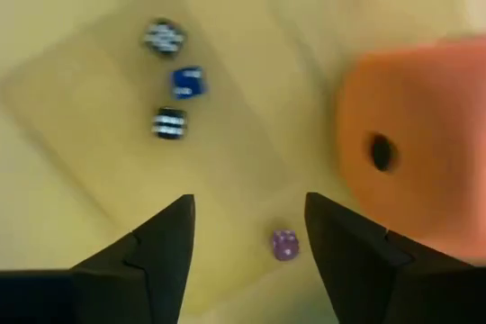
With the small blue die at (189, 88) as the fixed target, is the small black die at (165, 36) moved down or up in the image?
down
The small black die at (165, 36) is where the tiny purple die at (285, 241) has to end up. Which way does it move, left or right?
left
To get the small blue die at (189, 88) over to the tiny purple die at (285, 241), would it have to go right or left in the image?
right
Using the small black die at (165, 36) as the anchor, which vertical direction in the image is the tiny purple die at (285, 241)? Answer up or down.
down
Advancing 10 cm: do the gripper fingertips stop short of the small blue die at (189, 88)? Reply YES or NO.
NO
